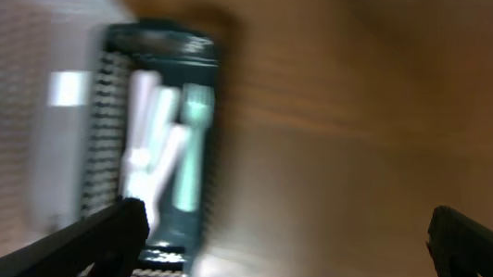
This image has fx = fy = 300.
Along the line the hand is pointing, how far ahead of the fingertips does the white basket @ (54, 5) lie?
~32.5 centimeters
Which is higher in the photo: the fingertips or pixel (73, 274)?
the fingertips
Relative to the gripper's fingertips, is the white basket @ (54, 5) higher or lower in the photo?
higher
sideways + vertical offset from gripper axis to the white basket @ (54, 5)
left by 29.4 centimeters, then up by 4.2 centimeters
